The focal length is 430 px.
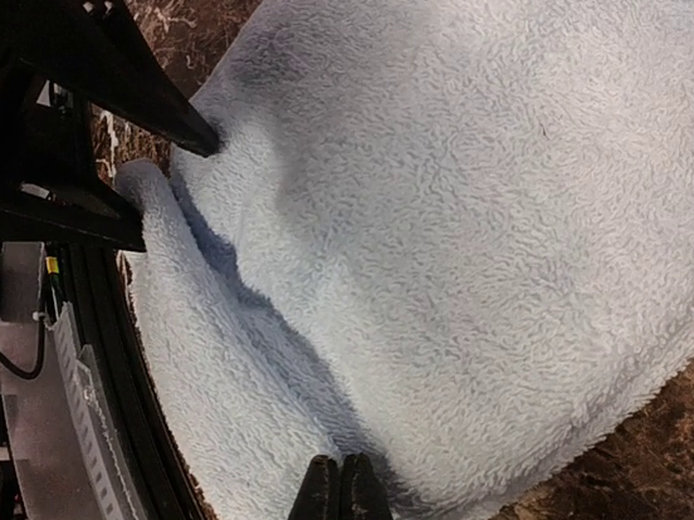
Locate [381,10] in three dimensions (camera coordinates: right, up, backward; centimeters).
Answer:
(1.0, 6.7, -10.3)

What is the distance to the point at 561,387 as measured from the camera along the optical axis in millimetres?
66

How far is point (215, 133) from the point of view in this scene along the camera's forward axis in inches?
5.45

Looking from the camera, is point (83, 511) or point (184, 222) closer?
point (184, 222)

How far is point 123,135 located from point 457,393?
24.9 centimetres

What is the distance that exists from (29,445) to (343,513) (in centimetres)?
48.3

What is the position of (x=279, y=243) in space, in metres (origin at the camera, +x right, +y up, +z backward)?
(-0.018, 0.005, -0.117)

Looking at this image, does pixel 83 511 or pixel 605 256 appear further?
pixel 83 511

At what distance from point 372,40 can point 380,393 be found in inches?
3.49

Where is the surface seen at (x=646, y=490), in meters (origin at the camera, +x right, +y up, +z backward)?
(0.063, -0.049, -0.067)

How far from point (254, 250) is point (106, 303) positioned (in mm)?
155

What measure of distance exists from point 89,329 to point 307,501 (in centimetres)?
23.2

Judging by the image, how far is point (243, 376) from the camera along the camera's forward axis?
10.6cm

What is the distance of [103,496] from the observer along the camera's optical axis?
215 millimetres

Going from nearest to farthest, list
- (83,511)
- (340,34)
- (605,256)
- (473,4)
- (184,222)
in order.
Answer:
(605,256) < (473,4) < (340,34) < (184,222) < (83,511)

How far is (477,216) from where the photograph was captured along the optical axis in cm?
8.3

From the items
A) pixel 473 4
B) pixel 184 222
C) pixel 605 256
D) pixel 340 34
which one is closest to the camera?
pixel 605 256

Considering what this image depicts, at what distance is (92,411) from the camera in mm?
225

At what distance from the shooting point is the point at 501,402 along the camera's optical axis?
7.3 cm

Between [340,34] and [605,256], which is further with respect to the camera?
[340,34]

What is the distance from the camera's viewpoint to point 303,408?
99 millimetres

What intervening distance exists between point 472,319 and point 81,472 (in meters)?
0.304

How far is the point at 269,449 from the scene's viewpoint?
0.098 metres
